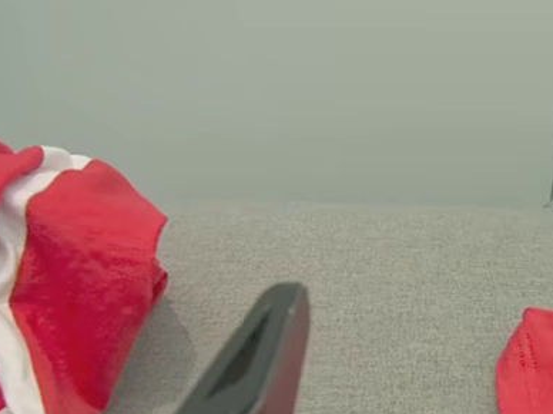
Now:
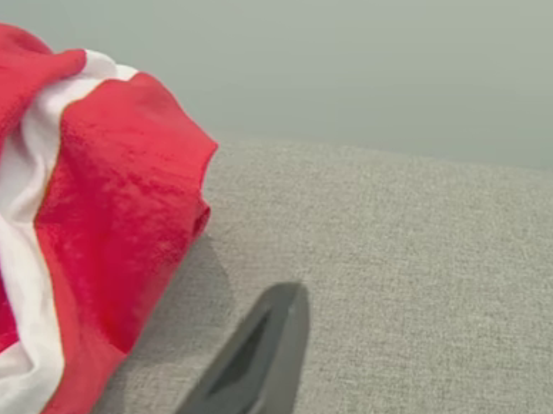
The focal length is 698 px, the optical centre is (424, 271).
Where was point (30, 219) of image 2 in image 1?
[6, 300]
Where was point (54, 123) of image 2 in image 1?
[20, 213]
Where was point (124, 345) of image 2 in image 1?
[98, 403]
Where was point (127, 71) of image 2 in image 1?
[81, 161]
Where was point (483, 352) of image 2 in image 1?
[422, 374]
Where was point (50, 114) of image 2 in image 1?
[16, 206]
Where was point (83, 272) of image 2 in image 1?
[56, 341]
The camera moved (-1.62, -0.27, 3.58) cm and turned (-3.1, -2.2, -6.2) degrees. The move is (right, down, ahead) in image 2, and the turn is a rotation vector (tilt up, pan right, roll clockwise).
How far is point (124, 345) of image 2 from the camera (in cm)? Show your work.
In image 1: (98, 403)
Lens distortion: small
With the camera's turn undone = (98, 403) rotated by (3.1, 2.2, 6.2) degrees = (122, 329)
Parallax in y = 329 − 345 = -16 px
Pixels from centre = 329 − 271 = 58 px
Depth = (focal length × move down − pixels from centre × move ahead) ÷ parallax = (698 × (-0.27) − 58 × 3.58) ÷ (-16) = (-188.46 − 207.64) ÷ (-16) = -396.1 ÷ (-16) = 24.8 cm
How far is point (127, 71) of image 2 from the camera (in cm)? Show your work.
In image 1: (81, 161)
Lens distortion: small
With the camera's turn undone = (81, 161) rotated by (3.1, 2.2, 6.2) degrees = (126, 89)
Parallax in y = 89 − 71 = 18 px
Pixels from centre = 89 − 271 = -182 px
Depth = (focal length × move down − pixels from centre × move ahead) ÷ parallax = (698 × (-0.27) − (-182) × 3.58) ÷ 18 = (-188.46 − (-651.56)) ÷ 18 = 463.1 ÷ 18 = 25.7 cm
